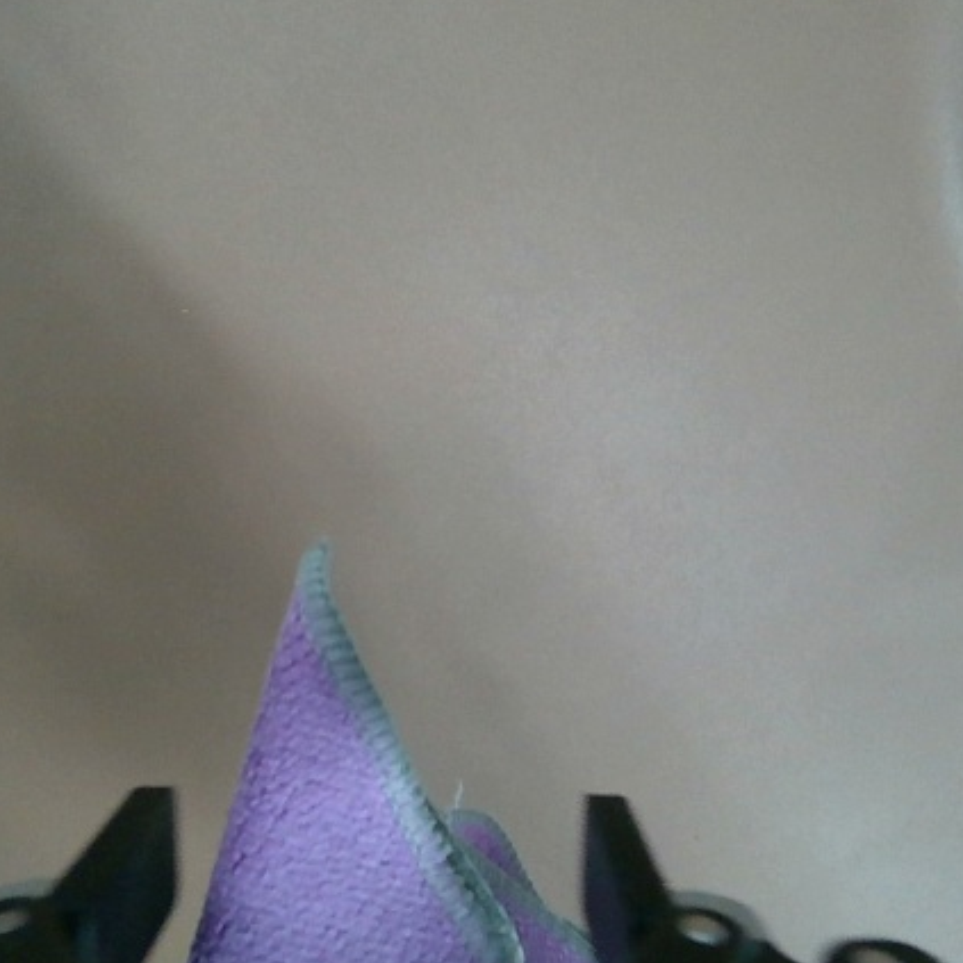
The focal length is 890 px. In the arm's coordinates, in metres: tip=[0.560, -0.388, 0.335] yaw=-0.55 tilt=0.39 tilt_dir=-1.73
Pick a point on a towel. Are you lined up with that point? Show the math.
Towel: pixel (374, 925)
Spot straight below the gripper: (379, 857)
Offset right in the image ~ -0.003 m
Offset up in the image ~ 0.014 m (as if seen from straight overhead; perspective puts the point's pixel below the landing spot)
Image right, in the arm's axes = (cos(yaw), sin(yaw)) = (cos(-0.55), sin(-0.55)) = (0.853, -0.523)
Image up, in the arm's axes = (-sin(yaw), cos(yaw)) = (0.523, 0.853)
Move = offset right * image right + offset up * image up = -0.003 * (0.853, -0.523) + 0.014 * (0.523, 0.853) = (0.005, 0.014) m
Goal = tip + move = (0.560, -0.388) + (0.005, 0.014) = (0.565, -0.374) m
Distance to move = sqrt(0.005**2 + 0.014**2) = 0.015 m
Lined up (within 0.02 m)? 0.015 < 0.02, so yes
